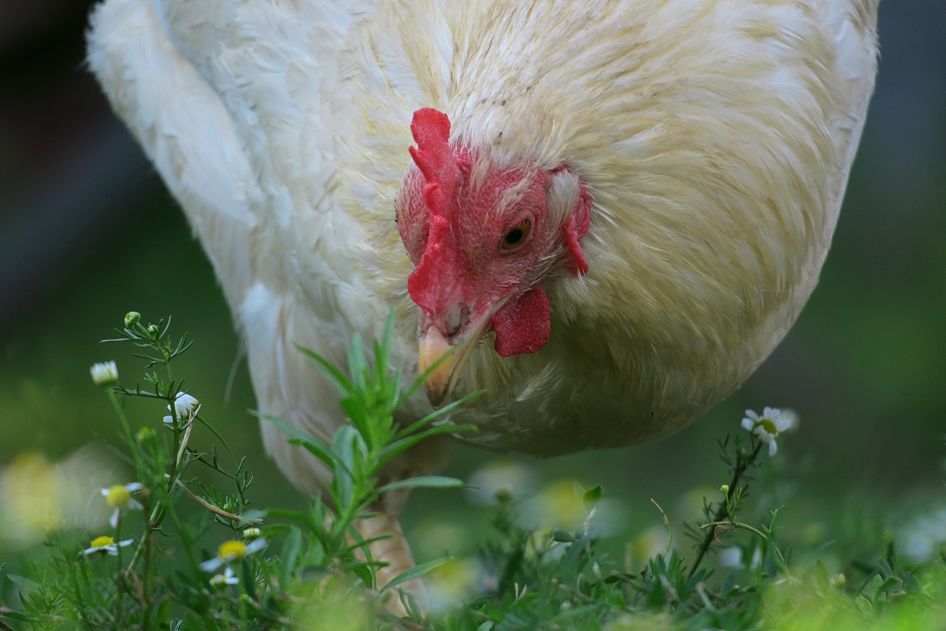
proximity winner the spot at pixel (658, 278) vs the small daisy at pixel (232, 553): the small daisy at pixel (232, 553)
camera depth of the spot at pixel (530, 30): 16.3 inches
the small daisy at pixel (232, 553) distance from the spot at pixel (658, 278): 6.5 inches
